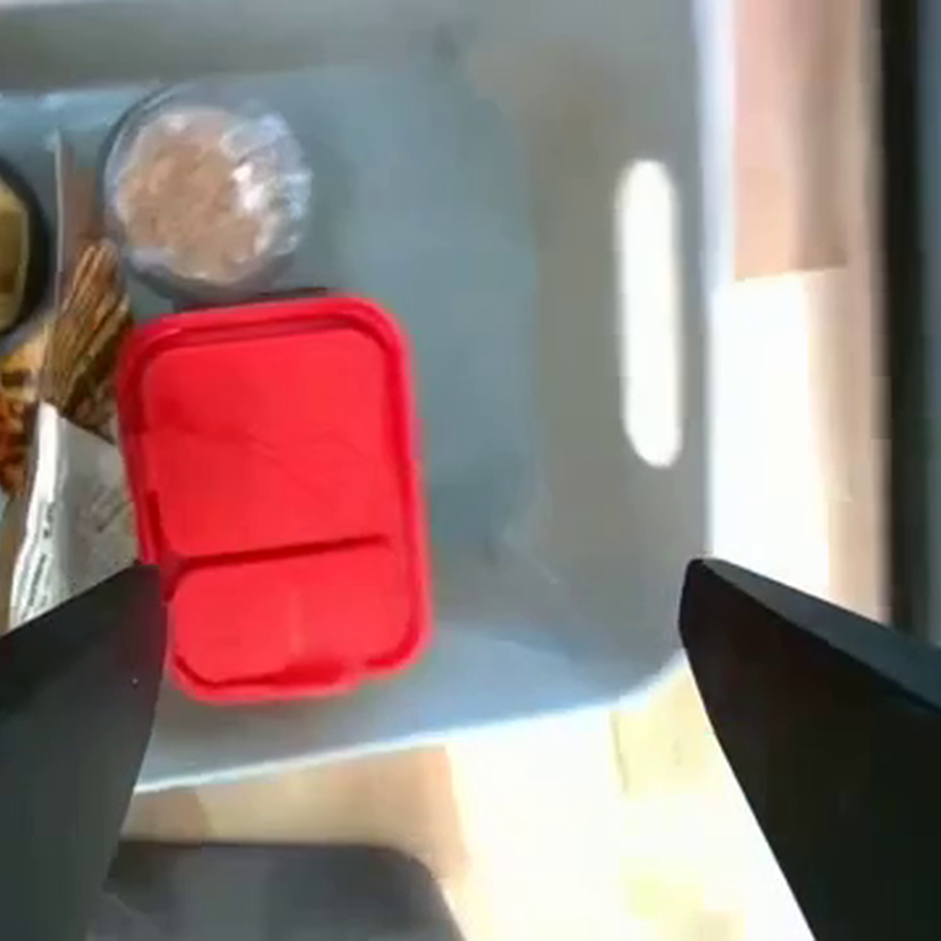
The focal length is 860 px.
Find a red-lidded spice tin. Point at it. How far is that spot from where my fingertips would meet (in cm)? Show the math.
Where the fingertips would meet: at (446, 610), depth ≈ 10.9 cm
Red-lidded spice tin: at (273, 492), depth ≈ 13.7 cm
Ahead = object depth - fingertip depth = 13.7 - 10.9 = 2.8 cm
Right of the fingertips ≈ -2.5 cm
Down from the fingertips ≈ -1.4 cm
Total distance = √(ahead² + right² + down²) = √(2.8² + (-2.5)² + (-1.4)²) = 4.0 cm
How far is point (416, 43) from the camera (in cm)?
20.2
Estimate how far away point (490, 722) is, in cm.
25.0
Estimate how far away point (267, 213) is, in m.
0.152
